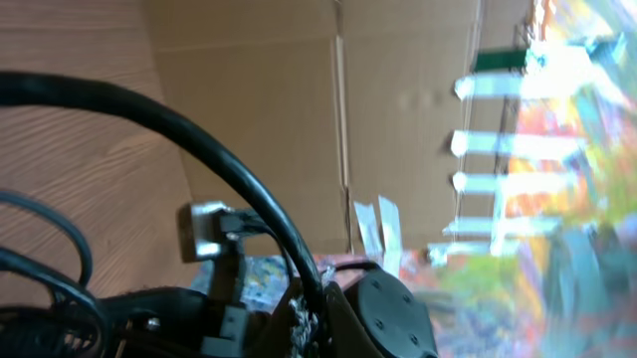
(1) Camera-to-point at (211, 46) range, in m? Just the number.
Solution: 0.746
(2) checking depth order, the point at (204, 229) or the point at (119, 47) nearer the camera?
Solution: point at (204, 229)
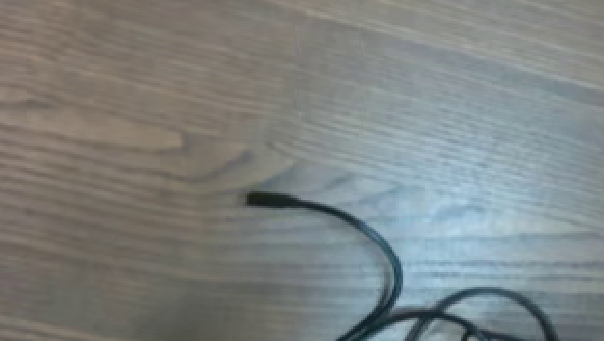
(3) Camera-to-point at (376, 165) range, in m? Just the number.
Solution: 0.417
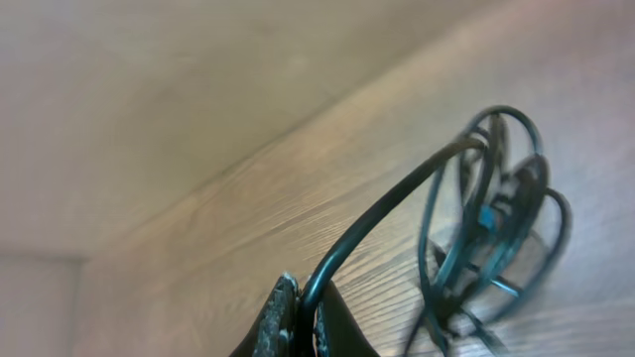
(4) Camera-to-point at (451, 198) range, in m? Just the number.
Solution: 0.404
